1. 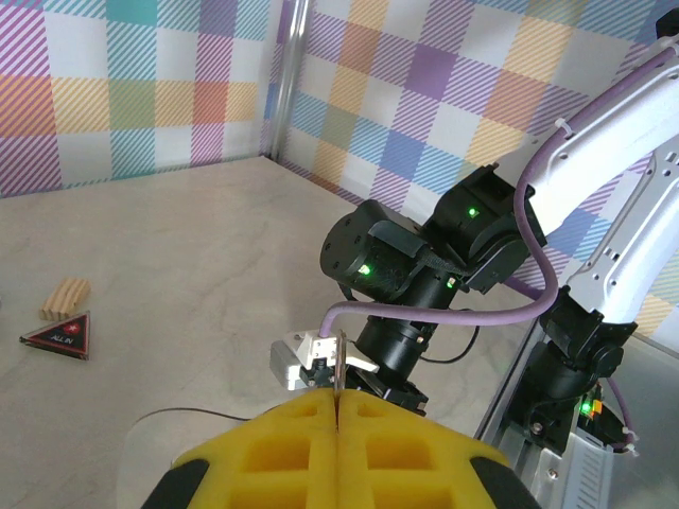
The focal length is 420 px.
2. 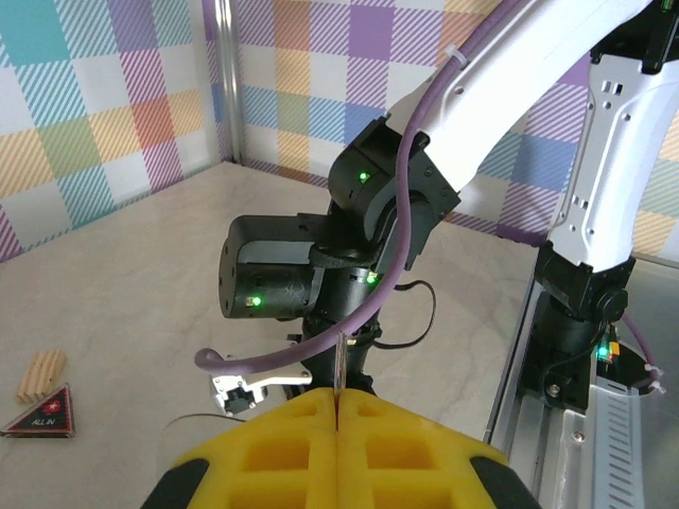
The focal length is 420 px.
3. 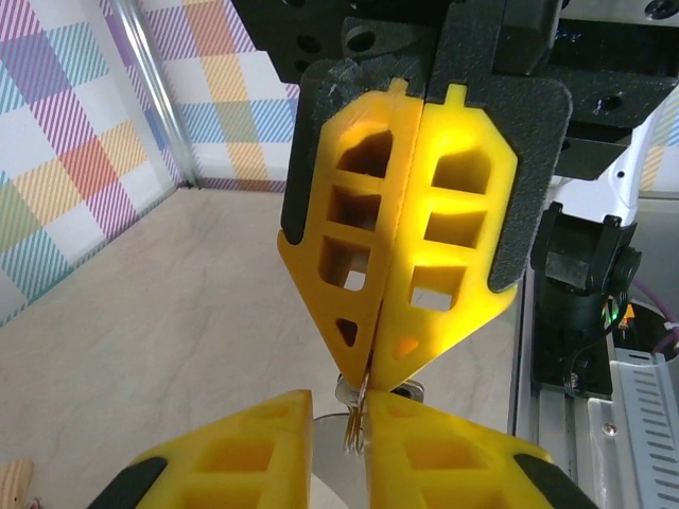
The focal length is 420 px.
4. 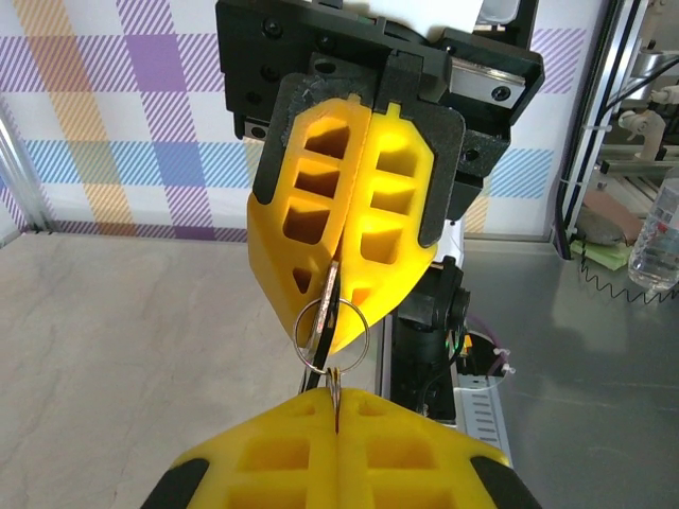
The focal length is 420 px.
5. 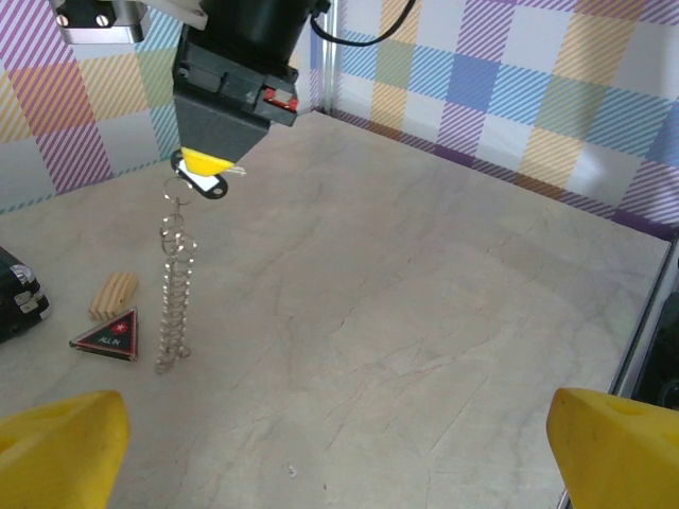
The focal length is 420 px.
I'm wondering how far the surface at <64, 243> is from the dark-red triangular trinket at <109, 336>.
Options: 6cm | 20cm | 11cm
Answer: 20cm
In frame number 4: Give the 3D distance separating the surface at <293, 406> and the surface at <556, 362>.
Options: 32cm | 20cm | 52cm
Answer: 52cm
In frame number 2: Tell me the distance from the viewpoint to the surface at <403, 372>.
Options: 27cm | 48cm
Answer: 48cm
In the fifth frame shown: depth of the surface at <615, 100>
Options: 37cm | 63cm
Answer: 63cm
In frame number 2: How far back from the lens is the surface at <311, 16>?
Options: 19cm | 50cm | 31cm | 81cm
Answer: 81cm
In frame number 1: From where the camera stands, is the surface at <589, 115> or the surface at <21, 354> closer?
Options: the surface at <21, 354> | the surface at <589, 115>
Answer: the surface at <589, 115>
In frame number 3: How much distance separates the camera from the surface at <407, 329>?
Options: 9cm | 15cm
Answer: 9cm
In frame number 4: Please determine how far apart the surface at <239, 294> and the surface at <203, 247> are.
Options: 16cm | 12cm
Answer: 16cm
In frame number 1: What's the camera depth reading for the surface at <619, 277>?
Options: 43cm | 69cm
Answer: 43cm
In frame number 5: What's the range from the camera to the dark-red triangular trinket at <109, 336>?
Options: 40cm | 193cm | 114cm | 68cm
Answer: 40cm
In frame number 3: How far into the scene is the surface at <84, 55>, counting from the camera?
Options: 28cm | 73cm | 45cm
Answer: 73cm
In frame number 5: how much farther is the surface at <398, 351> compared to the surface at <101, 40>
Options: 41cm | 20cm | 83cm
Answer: 20cm
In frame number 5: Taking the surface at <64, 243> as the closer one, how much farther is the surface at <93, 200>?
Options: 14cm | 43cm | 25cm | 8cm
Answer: 8cm
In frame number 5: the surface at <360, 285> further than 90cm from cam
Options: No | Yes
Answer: No
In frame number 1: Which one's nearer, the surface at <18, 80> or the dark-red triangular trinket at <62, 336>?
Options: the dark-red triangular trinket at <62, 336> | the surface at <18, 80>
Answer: the dark-red triangular trinket at <62, 336>
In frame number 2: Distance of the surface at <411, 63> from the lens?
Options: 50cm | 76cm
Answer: 76cm
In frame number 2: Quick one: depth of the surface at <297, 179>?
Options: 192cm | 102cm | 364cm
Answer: 102cm
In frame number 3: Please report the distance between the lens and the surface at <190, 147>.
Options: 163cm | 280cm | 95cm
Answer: 95cm
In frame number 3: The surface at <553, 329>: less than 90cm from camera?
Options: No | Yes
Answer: Yes
